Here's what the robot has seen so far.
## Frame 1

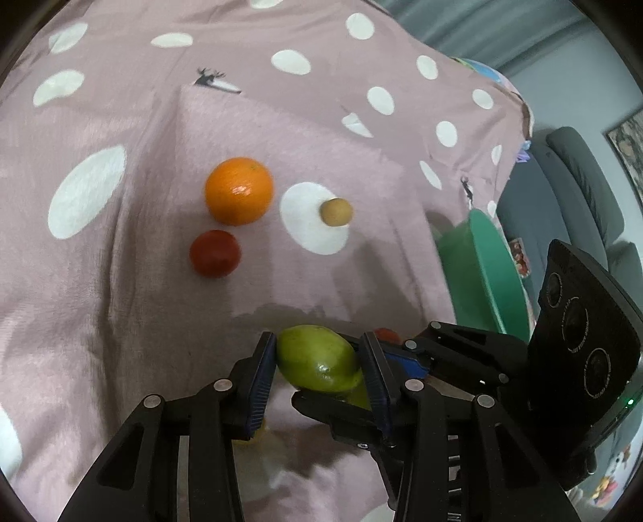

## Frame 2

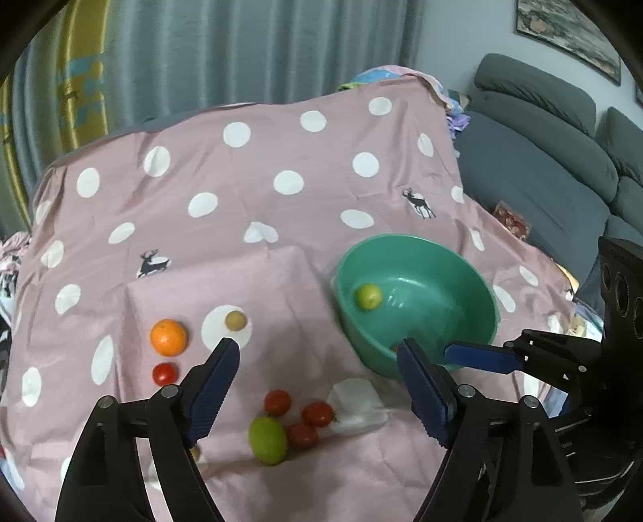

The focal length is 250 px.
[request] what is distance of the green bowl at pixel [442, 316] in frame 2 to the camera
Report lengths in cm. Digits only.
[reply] 33.0
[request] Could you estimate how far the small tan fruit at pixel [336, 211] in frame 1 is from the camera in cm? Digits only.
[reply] 20.3
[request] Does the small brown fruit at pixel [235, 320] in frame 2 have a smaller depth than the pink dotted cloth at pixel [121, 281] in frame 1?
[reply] no
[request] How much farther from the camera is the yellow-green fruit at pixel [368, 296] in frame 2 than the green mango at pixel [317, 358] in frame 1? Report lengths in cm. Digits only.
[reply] 21.5
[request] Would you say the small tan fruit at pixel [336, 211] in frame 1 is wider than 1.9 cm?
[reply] yes
